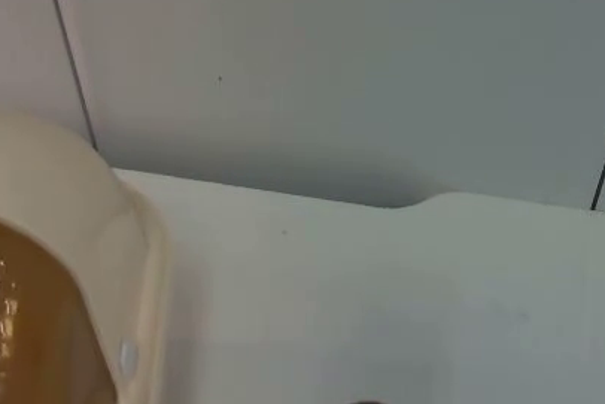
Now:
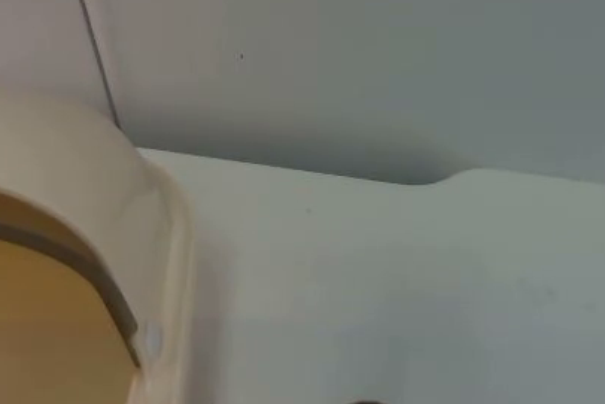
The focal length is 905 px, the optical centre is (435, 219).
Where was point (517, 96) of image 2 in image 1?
[492, 121]
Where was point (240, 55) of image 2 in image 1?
[218, 78]
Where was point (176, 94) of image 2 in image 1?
[154, 116]
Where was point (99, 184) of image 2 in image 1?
[76, 205]
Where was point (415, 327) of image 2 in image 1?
[389, 348]
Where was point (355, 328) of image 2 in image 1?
[330, 350]
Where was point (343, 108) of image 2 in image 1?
[320, 131]
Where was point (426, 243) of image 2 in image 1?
[402, 266]
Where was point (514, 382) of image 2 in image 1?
out of view
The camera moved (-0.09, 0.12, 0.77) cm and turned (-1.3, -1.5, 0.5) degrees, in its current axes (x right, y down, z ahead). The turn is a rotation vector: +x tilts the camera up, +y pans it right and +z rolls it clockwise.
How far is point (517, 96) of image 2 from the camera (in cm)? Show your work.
Match in image 1: (492, 121)
Lens distortion: small
With the camera's turn undone = (492, 121) rotated by (1.3, 1.5, -0.5) degrees = (515, 99)
Shift in y = 99 - 96 = 3 px, too small to triangulate
Depth ≈ 64.2 cm
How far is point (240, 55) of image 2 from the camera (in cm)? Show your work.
Match in image 1: (218, 78)
Lens distortion: small
With the camera's turn undone = (218, 78) rotated by (1.3, 1.5, -0.5) degrees = (241, 60)
Shift in y = 60 - 55 = 5 px, too small to triangulate
Depth ≈ 64.9 cm
